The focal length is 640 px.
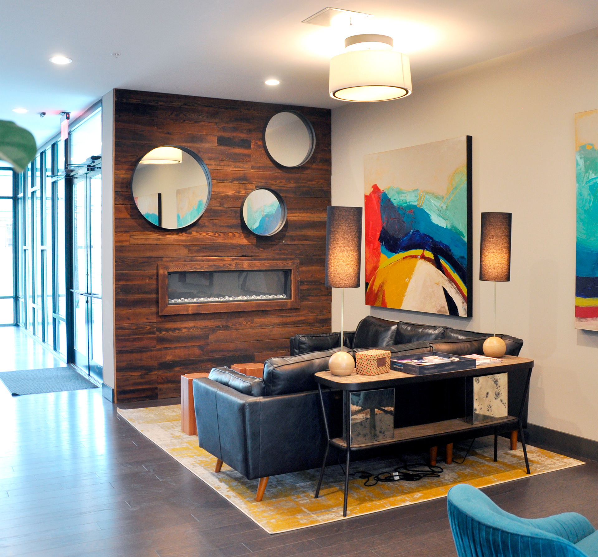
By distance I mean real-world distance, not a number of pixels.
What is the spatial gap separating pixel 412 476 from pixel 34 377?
483 cm

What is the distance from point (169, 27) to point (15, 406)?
12.1 ft

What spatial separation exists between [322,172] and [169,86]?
77.2 inches

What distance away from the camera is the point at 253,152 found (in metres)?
6.67

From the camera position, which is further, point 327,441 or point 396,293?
point 396,293

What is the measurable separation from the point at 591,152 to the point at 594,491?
2.17 meters

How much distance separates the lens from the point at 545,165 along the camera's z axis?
183 inches

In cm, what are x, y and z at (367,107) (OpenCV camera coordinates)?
(70, -175, 650)

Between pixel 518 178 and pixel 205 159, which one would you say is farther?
pixel 205 159

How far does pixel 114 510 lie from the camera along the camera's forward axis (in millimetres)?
3492

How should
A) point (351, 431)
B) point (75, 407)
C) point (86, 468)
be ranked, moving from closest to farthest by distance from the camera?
point (351, 431), point (86, 468), point (75, 407)

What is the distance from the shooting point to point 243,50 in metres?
4.84

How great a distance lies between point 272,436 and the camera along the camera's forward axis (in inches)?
139

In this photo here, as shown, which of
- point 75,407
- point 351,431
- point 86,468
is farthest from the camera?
point 75,407

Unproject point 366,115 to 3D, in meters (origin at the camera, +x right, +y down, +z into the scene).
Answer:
(0.69, -1.67, 6.52)

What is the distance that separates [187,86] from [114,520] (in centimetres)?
400

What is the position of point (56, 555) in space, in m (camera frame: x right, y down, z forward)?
(-1.12, 1.28, 2.95)

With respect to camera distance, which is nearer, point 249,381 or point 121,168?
point 249,381

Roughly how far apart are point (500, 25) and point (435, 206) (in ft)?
5.55

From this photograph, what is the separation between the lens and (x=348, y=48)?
4410mm

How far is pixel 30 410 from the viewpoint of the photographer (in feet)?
18.9

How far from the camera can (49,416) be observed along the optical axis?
553 cm

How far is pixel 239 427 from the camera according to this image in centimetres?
353
